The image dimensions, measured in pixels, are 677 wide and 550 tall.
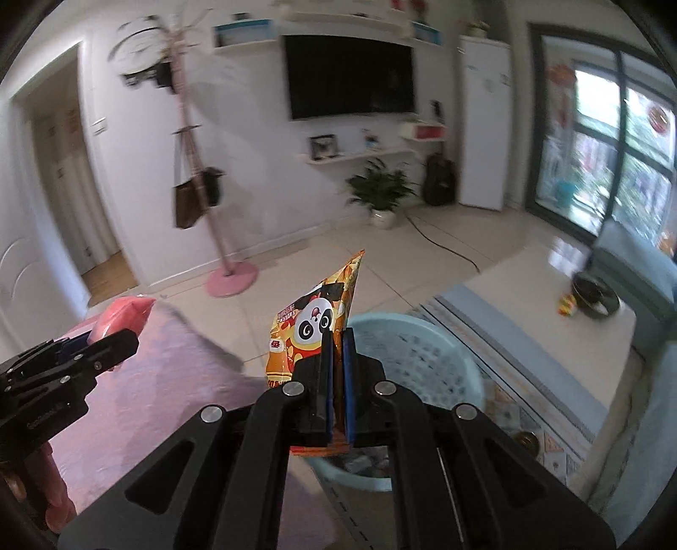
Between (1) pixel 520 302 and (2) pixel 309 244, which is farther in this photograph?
(2) pixel 309 244

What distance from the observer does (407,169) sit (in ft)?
6.791

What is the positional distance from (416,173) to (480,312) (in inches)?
69.53

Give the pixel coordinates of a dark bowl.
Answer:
(594, 294)

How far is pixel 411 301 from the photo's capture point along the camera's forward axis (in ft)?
4.459

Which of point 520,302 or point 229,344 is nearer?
point 520,302

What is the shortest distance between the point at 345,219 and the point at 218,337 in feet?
4.316

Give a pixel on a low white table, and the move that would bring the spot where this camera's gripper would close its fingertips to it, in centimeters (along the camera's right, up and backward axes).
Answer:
[525,296], offset (66.5, -3.9, -61.9)

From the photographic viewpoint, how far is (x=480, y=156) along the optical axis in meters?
1.936

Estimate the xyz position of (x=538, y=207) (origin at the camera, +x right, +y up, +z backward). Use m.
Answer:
(2.157, 0.723, -2.124)

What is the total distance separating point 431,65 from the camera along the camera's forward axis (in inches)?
63.48

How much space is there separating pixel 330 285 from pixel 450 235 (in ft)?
6.388

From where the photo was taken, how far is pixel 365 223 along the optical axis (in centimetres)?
209.5

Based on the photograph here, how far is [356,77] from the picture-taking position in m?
1.427

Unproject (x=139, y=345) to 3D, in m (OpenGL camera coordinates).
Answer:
(-0.274, -0.097, -0.273)

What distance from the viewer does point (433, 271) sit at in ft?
5.062

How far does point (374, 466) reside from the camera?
336mm

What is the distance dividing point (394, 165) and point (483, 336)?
1.743m

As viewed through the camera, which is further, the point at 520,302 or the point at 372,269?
the point at 372,269

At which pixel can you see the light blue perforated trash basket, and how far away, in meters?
(416, 359), 0.412 meters
